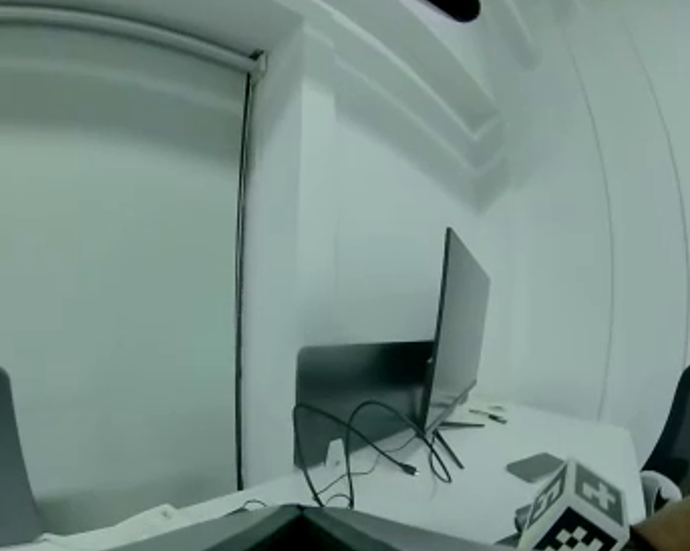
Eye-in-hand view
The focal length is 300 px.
Which is closest to the camera between the spot at pixel [298, 266] and the spot at pixel [224, 286]? Answer: the spot at pixel [298, 266]
Depth check: which is nearer the camera, the spot at pixel [324, 525] or the spot at pixel [566, 397]? Answer: the spot at pixel [324, 525]
Out of the spot at pixel [188, 244] and the spot at pixel [507, 338], which is closer in? Answer: the spot at pixel [188, 244]
If you stretched a string from the spot at pixel [566, 397] straight to the spot at pixel [507, 338], how long would it be? [mm] Answer: 335 mm
Say how far the spot at pixel [194, 123] is from the spot at pixel [298, 266]. [mm] Answer: 447 mm
How far is the spot at pixel [188, 244] away from the spot at pixel [224, 286]? [mm] Answer: 130 mm
